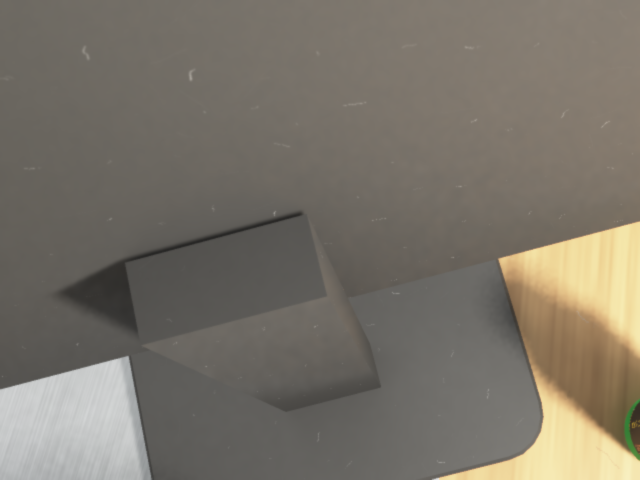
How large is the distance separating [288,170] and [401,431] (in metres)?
0.310

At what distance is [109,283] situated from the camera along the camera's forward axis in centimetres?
29.9

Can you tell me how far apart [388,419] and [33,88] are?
385mm

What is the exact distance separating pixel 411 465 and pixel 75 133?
0.368 meters

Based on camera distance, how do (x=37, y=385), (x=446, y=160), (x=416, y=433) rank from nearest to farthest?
(x=446, y=160)
(x=416, y=433)
(x=37, y=385)

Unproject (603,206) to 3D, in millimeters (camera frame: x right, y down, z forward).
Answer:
(107, -13, 359)

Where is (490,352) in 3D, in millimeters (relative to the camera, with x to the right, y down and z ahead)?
(94, 62, 525)

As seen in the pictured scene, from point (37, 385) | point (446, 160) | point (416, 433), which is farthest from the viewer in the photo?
point (37, 385)

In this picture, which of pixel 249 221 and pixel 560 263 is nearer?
pixel 249 221

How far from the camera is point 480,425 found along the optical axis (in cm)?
51.6

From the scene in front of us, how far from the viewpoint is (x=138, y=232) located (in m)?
0.259

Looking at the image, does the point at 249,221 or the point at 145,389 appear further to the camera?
the point at 145,389

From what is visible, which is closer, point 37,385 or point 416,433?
point 416,433

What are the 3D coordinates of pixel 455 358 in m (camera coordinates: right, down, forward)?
(0.075, 0.066, 0.526)

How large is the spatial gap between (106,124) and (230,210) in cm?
7.3

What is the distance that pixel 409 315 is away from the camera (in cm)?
53.5

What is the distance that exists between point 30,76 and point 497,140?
0.135 m

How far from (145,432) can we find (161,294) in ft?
0.933

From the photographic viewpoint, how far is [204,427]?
0.534 meters

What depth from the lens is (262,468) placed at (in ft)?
1.720

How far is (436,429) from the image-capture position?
1.700 feet

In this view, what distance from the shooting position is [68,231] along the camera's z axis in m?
0.245

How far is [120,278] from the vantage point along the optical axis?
0.297 m
